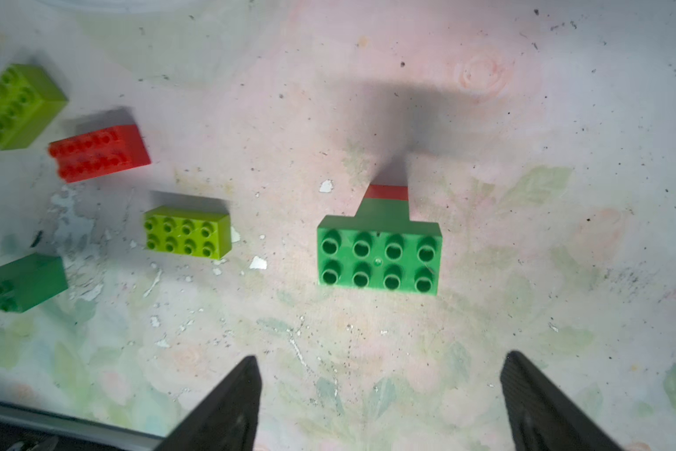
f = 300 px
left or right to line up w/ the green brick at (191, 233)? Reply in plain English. Hmm, left.
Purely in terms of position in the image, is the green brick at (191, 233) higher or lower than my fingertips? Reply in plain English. In the image, the green brick at (191, 233) appears higher than the fingertips.
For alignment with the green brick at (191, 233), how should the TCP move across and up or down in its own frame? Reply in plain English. You'd move 0.154 metres left and 0.048 metres down.
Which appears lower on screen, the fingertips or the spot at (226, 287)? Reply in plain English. In the image, the fingertips appear lower than the spot at (226, 287).
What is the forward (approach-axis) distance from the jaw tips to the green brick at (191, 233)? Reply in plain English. Close to 0.141 metres.
